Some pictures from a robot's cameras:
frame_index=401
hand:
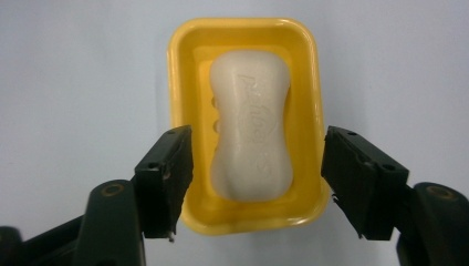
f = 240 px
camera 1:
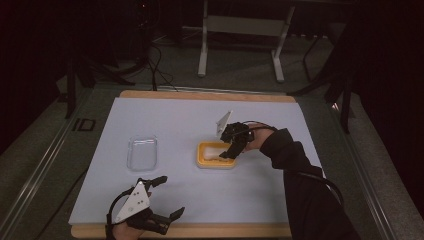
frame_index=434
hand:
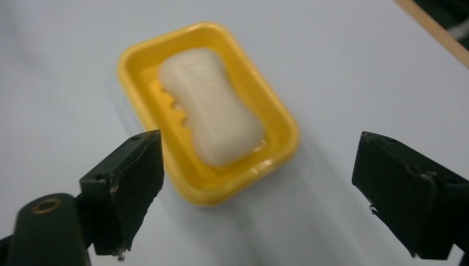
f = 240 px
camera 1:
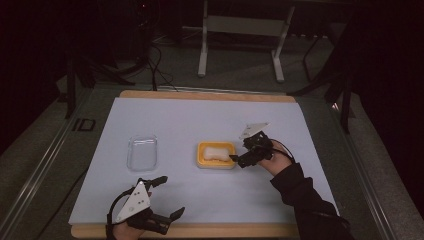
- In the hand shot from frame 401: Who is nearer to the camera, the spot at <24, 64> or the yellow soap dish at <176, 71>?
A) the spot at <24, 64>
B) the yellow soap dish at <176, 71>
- B
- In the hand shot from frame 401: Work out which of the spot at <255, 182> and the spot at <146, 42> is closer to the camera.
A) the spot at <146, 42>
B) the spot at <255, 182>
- B
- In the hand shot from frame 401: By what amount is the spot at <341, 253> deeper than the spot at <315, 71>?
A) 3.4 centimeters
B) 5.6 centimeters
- A
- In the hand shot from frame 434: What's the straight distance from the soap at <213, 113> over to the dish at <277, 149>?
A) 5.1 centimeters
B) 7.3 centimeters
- A
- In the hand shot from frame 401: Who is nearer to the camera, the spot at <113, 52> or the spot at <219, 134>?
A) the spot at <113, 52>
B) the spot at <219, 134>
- B
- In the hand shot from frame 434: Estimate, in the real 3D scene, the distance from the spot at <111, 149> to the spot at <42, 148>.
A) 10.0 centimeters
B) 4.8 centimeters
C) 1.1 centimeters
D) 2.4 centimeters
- B
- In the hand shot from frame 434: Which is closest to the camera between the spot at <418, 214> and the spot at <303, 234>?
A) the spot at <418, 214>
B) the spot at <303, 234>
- A
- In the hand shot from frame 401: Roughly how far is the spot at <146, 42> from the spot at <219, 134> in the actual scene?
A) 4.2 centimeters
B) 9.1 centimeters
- B
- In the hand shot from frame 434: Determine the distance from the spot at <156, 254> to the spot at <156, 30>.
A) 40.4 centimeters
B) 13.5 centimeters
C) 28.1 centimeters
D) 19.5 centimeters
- D
